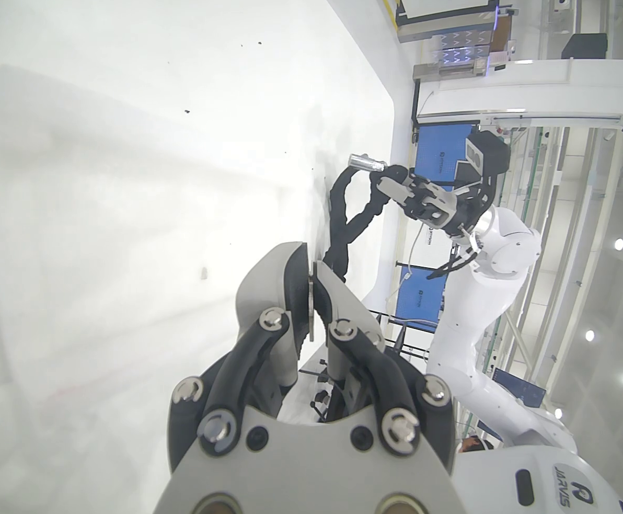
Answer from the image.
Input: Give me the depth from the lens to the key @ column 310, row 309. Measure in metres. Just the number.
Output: 0.122
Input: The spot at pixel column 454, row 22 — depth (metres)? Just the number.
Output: 2.410
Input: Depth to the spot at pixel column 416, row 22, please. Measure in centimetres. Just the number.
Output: 257.1
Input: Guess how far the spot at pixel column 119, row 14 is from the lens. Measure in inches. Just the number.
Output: 5.6
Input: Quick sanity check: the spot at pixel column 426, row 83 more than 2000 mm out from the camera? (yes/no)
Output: Yes
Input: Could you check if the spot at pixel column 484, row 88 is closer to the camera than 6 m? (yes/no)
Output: Yes
